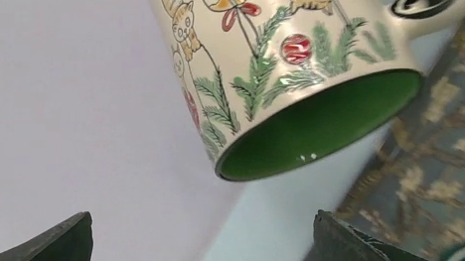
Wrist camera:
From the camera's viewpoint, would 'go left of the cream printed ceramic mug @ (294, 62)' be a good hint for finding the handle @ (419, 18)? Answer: no
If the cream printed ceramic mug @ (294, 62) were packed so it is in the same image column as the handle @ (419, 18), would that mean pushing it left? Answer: no
